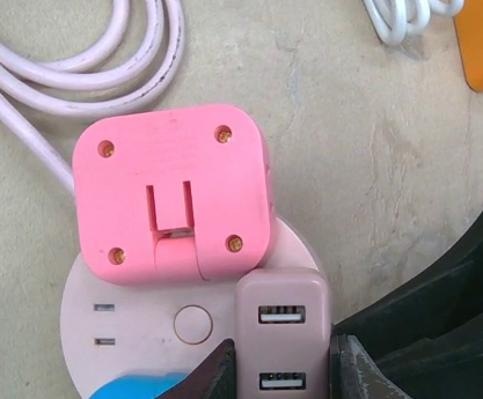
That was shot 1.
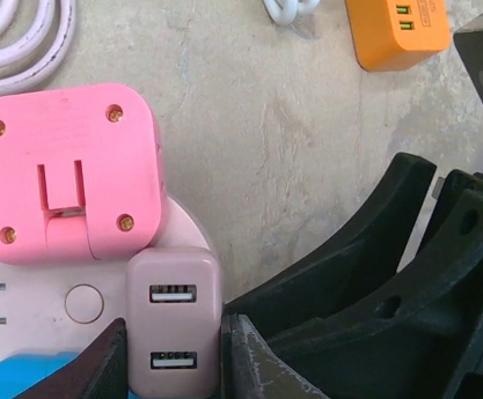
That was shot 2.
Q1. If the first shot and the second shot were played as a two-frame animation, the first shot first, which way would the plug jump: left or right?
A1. left

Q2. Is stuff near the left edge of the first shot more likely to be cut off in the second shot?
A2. yes

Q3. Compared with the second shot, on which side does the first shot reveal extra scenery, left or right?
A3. left

